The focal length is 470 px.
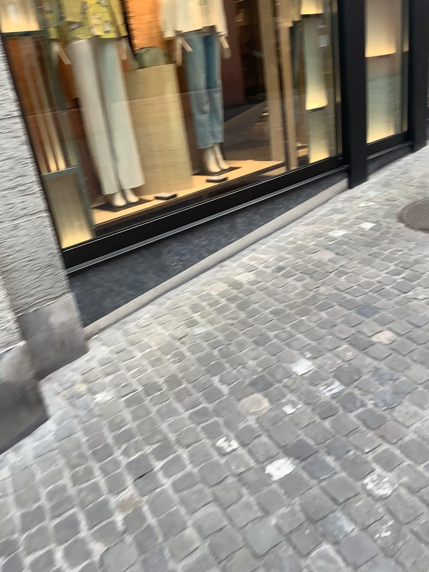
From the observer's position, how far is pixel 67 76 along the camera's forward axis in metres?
2.74

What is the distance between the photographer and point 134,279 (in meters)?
2.86

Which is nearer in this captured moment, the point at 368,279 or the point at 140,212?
the point at 368,279

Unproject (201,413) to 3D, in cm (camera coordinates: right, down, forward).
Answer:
(-5, 57, 202)

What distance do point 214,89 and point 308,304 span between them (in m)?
2.17

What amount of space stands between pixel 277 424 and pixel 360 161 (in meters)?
2.87

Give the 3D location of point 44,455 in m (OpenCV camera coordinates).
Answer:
(-0.70, 0.73, 1.97)

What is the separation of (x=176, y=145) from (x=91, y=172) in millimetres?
676

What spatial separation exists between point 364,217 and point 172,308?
1.68 metres

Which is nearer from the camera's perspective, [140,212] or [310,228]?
[140,212]

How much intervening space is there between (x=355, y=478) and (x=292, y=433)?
296mm

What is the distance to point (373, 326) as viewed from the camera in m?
2.32

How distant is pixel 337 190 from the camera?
4.04 metres

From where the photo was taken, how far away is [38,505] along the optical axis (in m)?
1.76

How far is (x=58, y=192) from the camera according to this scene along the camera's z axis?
2.36m

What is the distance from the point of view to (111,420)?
2080 mm

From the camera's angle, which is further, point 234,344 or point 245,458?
point 234,344

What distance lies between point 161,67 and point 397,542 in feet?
10.2

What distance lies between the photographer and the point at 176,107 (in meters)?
3.37

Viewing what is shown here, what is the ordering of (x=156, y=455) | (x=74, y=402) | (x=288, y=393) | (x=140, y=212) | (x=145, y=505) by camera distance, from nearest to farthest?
1. (x=145, y=505)
2. (x=156, y=455)
3. (x=288, y=393)
4. (x=74, y=402)
5. (x=140, y=212)

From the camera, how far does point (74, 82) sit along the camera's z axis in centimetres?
294

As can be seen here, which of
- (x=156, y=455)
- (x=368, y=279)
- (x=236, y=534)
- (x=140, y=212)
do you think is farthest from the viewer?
(x=140, y=212)

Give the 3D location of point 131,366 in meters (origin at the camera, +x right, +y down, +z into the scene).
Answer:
(-0.42, 0.44, 2.41)
